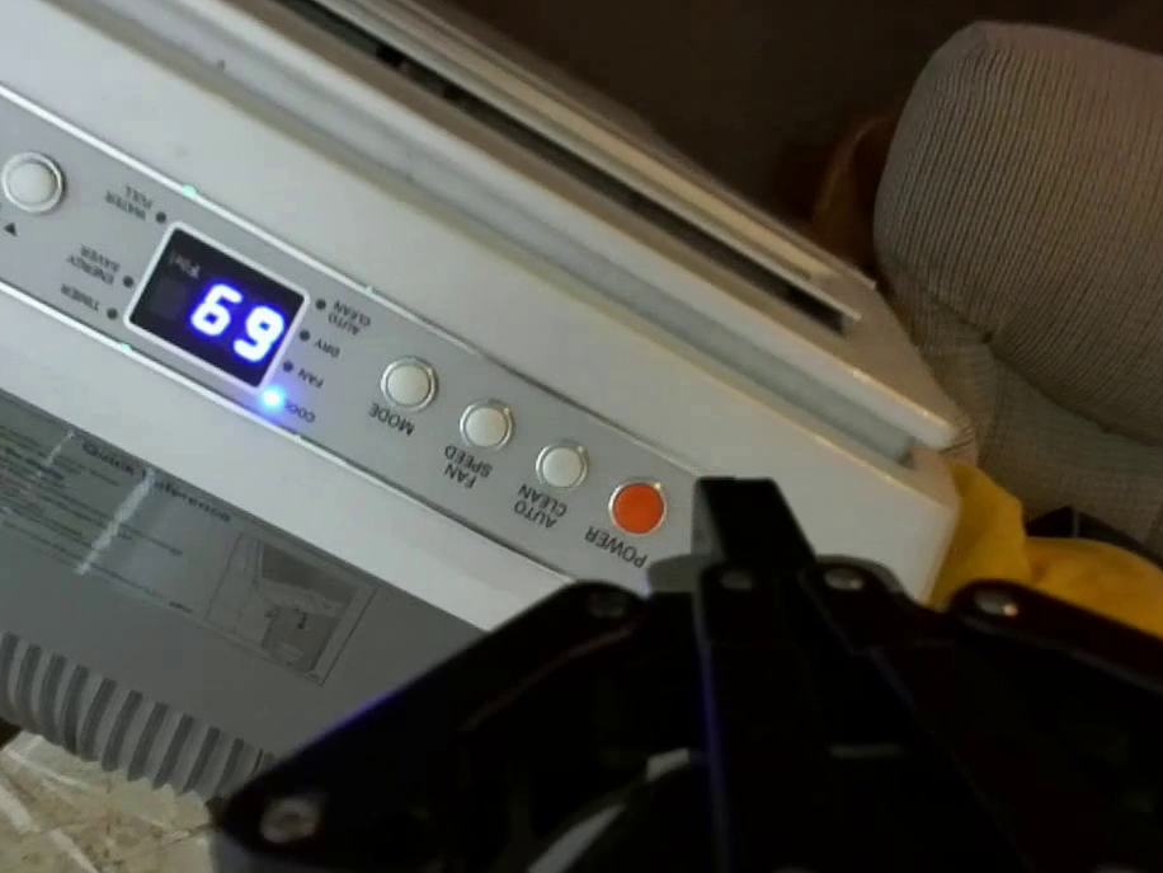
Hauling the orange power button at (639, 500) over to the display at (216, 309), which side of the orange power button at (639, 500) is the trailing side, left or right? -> right
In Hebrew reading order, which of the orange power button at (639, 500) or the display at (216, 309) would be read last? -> the display
